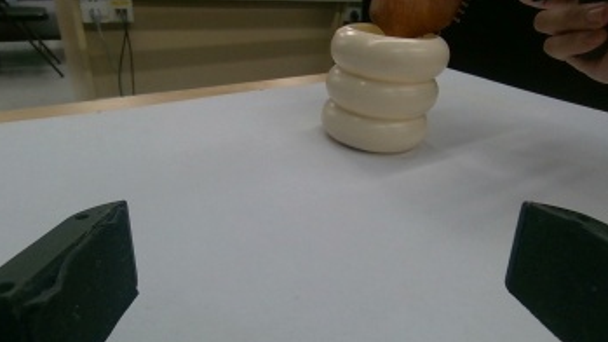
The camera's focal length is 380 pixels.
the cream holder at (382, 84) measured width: 0.095 m
